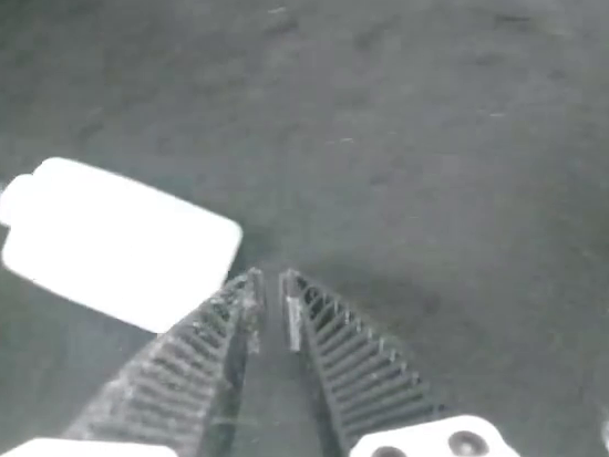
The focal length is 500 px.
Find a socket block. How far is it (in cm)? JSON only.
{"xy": [117, 243], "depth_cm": 12.6}
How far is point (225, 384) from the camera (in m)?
0.10
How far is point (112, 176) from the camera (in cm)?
13.2
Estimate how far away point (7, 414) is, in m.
0.14
